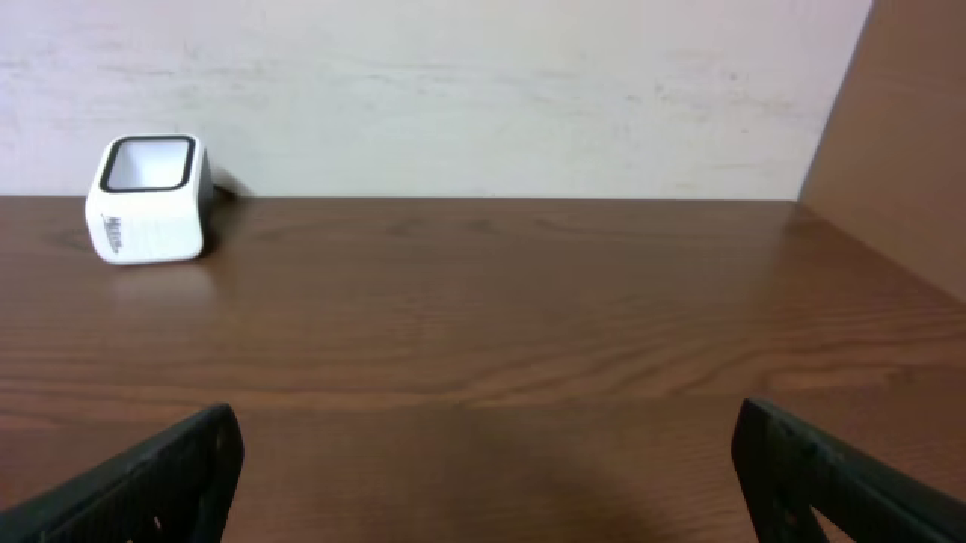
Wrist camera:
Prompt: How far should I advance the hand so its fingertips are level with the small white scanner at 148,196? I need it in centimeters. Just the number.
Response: 33.5

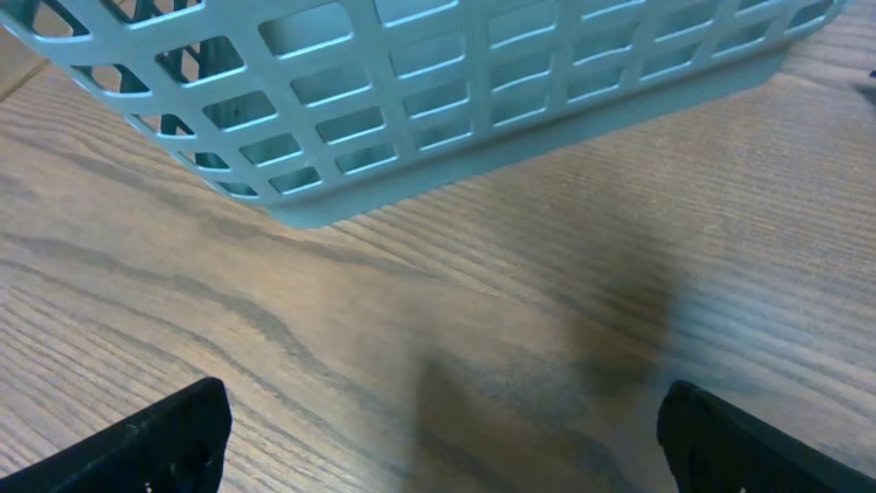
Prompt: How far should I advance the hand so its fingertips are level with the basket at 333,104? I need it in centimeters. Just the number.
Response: 9.8

